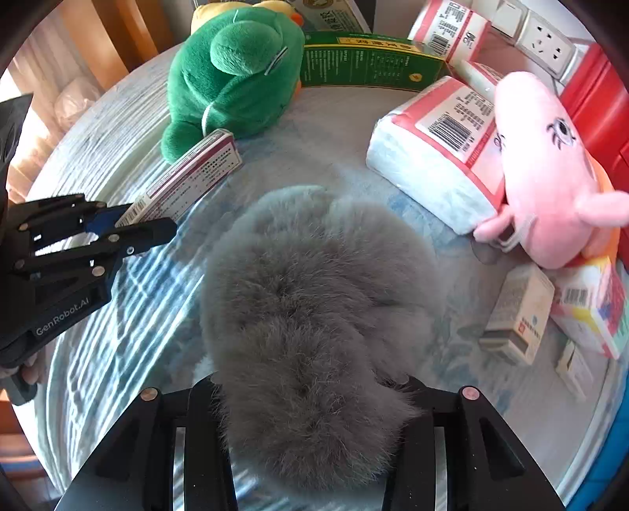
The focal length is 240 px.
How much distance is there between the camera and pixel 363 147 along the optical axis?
6.51 inches

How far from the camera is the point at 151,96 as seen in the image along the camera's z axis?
8.67 inches

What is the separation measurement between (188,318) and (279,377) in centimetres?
9.6

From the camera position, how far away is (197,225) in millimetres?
153

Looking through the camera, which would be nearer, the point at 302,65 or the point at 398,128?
the point at 398,128

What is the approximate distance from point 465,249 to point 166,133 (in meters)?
0.229

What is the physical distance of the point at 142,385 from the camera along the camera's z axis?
12.2cm

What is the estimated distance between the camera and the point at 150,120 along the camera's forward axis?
0.655 ft

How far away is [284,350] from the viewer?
0.224 ft

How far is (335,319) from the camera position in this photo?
0.239 feet

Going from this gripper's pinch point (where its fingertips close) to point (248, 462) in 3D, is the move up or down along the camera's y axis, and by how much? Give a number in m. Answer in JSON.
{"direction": "down", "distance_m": 0.019}

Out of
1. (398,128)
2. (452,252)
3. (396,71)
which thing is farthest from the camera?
(396,71)

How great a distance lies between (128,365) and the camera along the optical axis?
0.126m

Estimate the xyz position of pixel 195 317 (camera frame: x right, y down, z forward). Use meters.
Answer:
(-0.070, 0.030, 0.135)

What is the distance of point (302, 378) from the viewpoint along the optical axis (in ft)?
0.208

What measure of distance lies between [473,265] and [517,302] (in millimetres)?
41

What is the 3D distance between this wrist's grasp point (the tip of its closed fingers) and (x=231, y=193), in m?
0.109

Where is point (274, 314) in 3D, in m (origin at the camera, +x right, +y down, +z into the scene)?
(-0.011, 0.014, 0.075)

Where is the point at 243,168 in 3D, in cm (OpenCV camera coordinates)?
(-4.9, -7.4, 16.4)

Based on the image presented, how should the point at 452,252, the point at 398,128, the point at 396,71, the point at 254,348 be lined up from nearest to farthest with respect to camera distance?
1. the point at 254,348
2. the point at 398,128
3. the point at 452,252
4. the point at 396,71

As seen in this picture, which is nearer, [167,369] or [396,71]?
[167,369]

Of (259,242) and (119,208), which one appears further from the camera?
(119,208)

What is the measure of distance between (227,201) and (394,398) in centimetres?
15.1

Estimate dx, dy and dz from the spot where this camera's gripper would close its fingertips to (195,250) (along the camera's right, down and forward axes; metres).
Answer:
(-0.076, -0.048, 0.018)

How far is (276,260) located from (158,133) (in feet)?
0.735

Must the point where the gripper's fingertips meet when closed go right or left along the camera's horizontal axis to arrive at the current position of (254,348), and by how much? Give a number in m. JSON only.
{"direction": "left", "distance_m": 0.018}

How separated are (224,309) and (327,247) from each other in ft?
0.138
